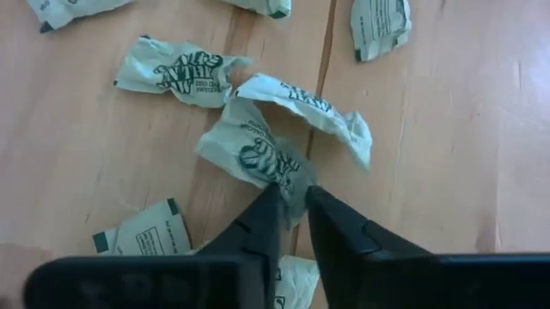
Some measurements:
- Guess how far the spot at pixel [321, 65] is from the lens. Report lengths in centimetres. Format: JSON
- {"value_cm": 12.5}
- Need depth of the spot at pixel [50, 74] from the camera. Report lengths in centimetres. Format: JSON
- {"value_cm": 11.2}
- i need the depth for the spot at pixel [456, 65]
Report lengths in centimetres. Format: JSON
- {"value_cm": 13.1}
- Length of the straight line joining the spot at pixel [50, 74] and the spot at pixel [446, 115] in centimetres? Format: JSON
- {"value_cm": 17.0}
